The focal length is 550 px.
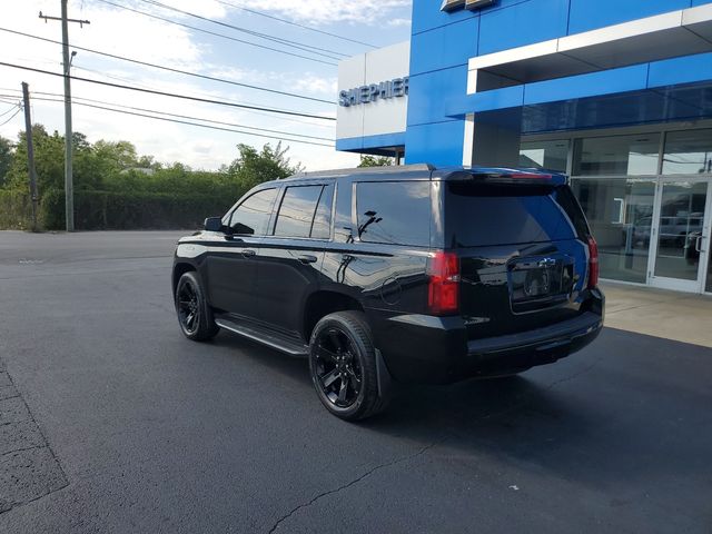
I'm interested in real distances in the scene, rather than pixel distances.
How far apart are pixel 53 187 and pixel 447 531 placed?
109 feet

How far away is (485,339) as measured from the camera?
3631 mm

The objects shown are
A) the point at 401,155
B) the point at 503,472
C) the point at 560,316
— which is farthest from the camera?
the point at 401,155

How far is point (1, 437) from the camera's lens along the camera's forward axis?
373 cm

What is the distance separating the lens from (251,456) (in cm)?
354

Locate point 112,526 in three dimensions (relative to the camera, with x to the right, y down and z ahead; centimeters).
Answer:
(-123, 131, 276)

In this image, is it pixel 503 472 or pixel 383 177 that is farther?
pixel 383 177

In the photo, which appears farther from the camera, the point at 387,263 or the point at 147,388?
the point at 147,388

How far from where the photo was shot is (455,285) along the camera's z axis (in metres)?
3.48

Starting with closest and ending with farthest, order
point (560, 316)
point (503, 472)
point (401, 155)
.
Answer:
point (503, 472)
point (560, 316)
point (401, 155)

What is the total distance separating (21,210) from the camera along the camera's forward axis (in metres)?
31.6

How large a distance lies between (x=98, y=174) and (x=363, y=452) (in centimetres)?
3542

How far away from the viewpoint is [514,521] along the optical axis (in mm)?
2891

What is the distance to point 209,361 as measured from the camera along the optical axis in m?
5.63

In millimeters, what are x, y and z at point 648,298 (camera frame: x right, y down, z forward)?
(5363, 582, 10047)

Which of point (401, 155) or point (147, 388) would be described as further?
point (401, 155)

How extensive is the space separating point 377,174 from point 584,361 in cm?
335

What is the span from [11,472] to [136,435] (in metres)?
0.76

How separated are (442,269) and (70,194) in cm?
2998

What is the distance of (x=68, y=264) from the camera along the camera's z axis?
13.9 metres

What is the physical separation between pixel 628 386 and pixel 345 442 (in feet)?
9.64

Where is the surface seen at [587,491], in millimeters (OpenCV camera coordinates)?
(1360, 1315, 3209)

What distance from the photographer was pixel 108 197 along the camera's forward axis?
33.7m
